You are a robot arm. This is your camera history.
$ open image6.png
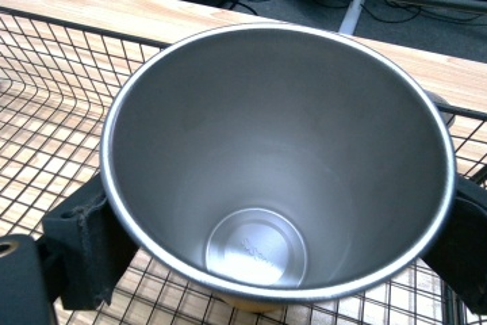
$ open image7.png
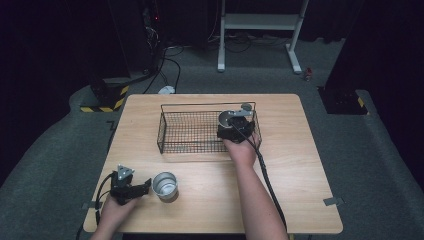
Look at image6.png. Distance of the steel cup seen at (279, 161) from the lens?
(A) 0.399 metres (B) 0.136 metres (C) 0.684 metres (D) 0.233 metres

B

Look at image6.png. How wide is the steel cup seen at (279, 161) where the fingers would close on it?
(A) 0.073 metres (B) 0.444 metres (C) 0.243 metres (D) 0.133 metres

A

